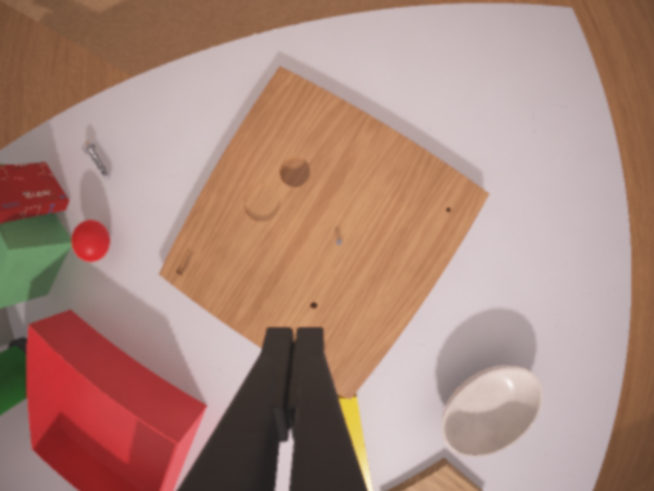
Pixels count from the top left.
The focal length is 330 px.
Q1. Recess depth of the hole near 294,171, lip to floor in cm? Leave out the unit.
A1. 1.1

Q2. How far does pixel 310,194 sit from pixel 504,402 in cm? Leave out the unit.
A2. 28.2

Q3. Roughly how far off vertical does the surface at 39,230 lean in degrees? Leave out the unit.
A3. 0

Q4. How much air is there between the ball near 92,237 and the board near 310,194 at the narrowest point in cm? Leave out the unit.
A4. 6.4

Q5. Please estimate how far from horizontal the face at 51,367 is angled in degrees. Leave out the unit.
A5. 90

